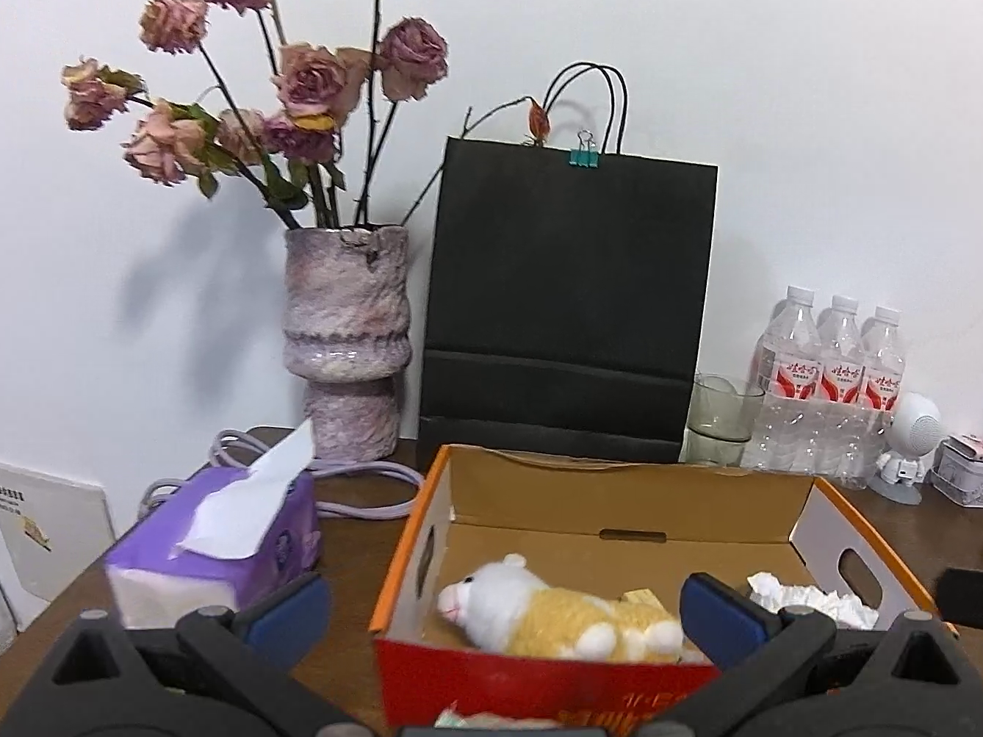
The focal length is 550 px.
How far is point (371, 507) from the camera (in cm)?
48.0
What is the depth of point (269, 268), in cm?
60.0
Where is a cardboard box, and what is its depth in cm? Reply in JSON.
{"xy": [598, 527], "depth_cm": 46.1}
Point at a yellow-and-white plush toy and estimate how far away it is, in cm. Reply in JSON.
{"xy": [504, 608], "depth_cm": 28.0}
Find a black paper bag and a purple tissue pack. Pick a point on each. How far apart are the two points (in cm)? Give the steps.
Black paper bag: at (569, 279), depth ≈ 48.1 cm
Purple tissue pack: at (161, 580), depth ≈ 26.1 cm
Gap in the image plane ≈ 33.9 cm
Depth gap = 48.1 − 26.1 = 22.0 cm
Total distance = √(gap in the image plane² + depth gap²) = √(33.9² + 22.0²) = 40.4 cm
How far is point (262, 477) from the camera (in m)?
0.35
